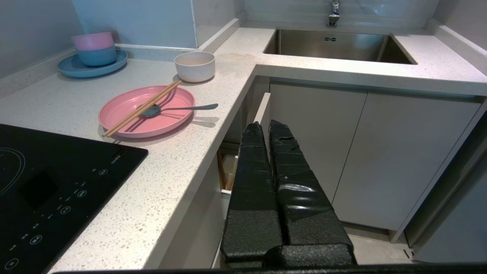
Relative to the camera, the counter sits at a depth of 14.9 in.
Seen from the camera, the white bowl lies at a depth of 25.1 in.
The white bowl measures 4.1 in across.
The 3D distance between the white bowl and the counter comes to 14.7 in.
